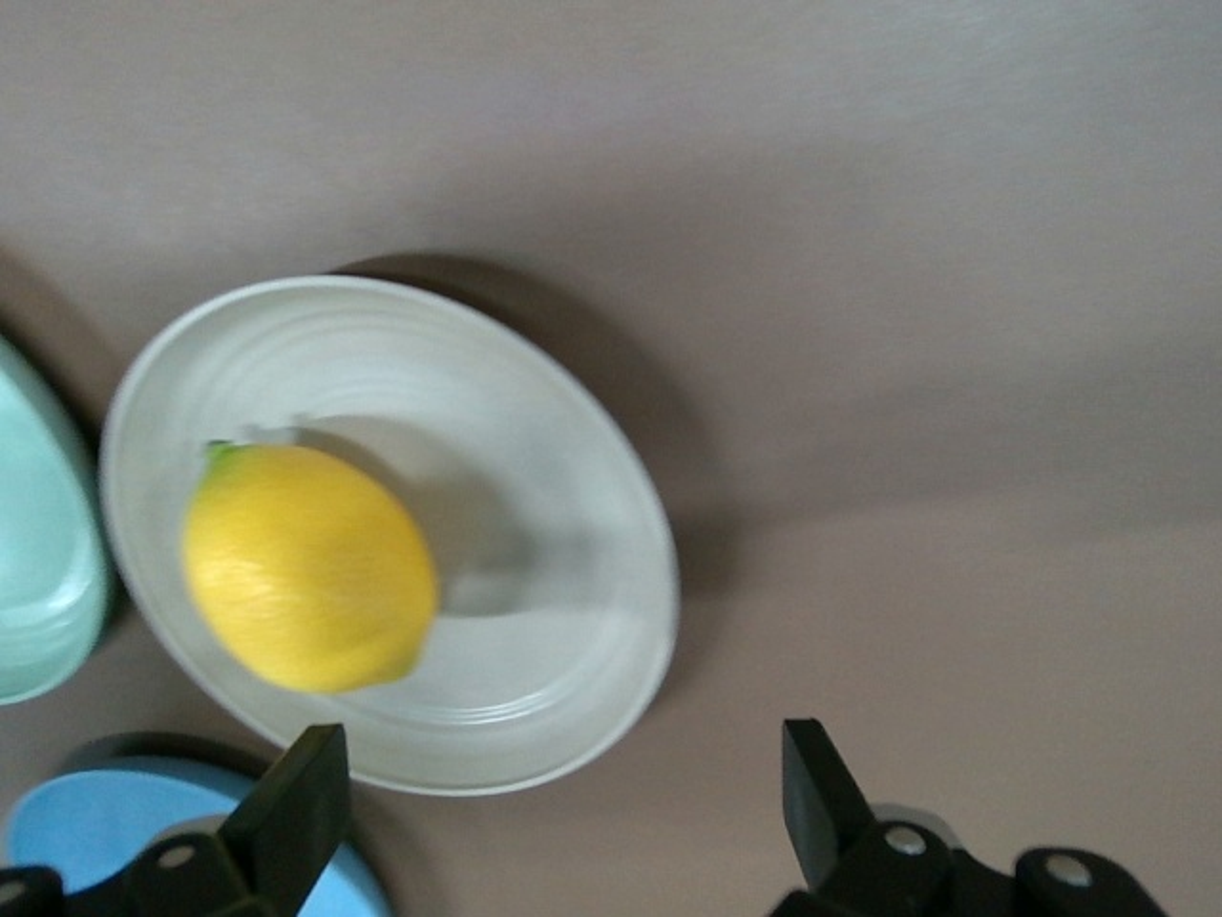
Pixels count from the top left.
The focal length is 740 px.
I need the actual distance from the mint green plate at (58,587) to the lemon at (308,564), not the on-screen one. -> 14.9 centimetres
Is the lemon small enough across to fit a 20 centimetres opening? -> Yes
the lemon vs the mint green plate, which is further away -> The mint green plate
